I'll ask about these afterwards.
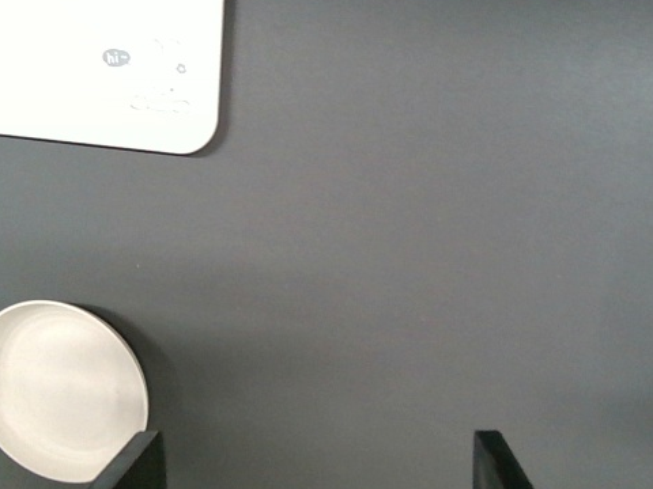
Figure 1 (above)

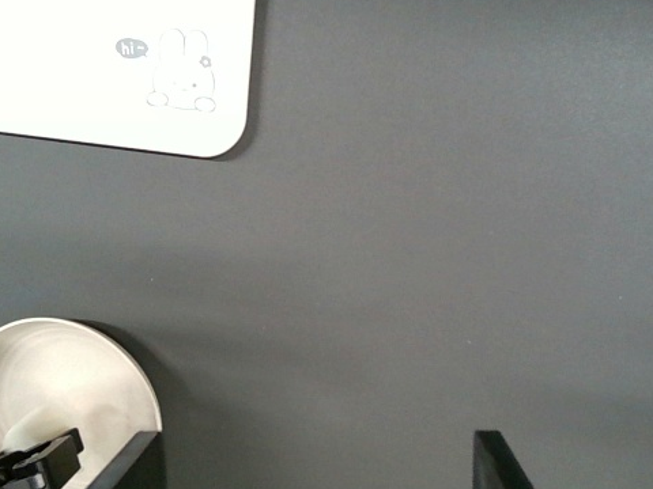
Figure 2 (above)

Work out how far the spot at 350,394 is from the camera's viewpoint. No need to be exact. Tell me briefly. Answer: Roughly 46 cm from the viewpoint.
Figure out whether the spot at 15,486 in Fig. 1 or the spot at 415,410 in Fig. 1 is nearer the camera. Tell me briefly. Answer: The closer one is the spot at 415,410 in Fig. 1.
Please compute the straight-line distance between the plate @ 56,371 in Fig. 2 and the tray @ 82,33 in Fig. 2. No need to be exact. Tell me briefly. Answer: I get 30 cm.
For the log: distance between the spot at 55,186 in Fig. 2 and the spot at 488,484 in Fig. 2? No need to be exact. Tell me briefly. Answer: About 46 cm, straight-line.
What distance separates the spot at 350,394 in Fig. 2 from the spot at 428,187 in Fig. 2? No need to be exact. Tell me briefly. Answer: roughly 19 cm
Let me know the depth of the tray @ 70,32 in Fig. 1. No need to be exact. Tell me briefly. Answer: Roughly 49 cm from the viewpoint.
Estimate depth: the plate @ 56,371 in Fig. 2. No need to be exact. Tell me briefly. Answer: It's 50 cm away.
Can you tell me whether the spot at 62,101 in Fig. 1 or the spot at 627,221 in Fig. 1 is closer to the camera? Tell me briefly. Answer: The closer one is the spot at 627,221 in Fig. 1.
